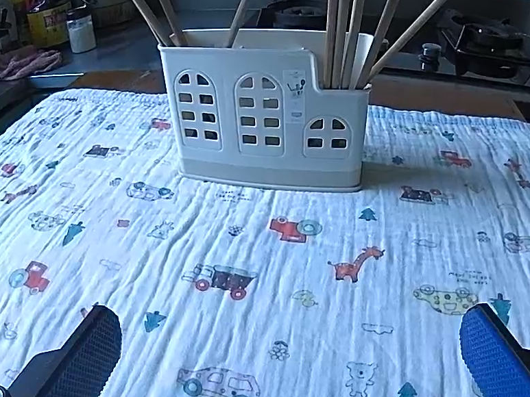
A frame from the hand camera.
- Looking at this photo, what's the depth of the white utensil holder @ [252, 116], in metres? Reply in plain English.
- The white utensil holder @ [252, 116] sits 0.378m from the camera.
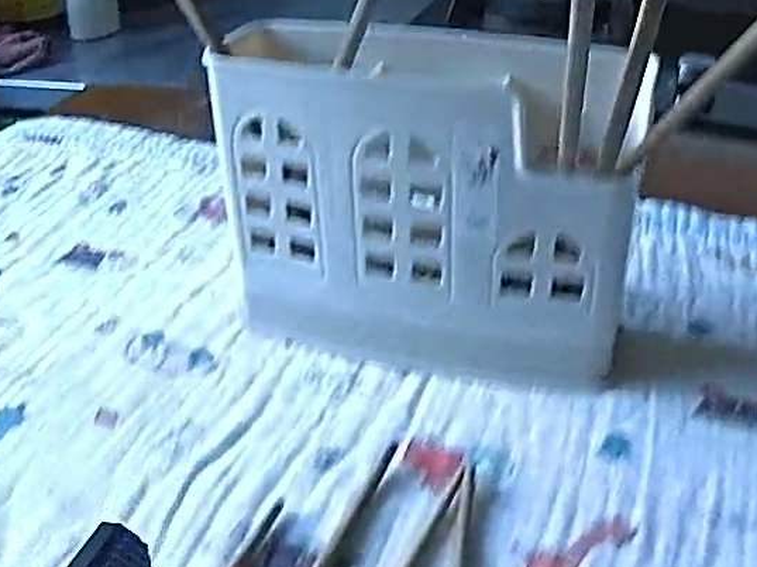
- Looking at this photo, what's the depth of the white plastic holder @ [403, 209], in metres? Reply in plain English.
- The white plastic holder @ [403, 209] sits 0.367m from the camera.
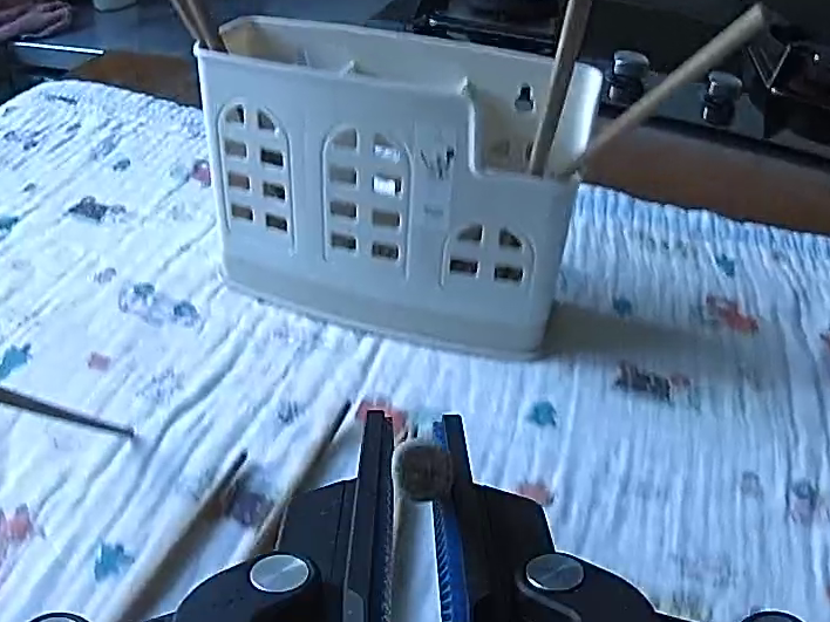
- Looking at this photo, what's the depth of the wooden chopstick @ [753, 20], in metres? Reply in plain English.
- The wooden chopstick @ [753, 20] sits 0.229m from the camera.
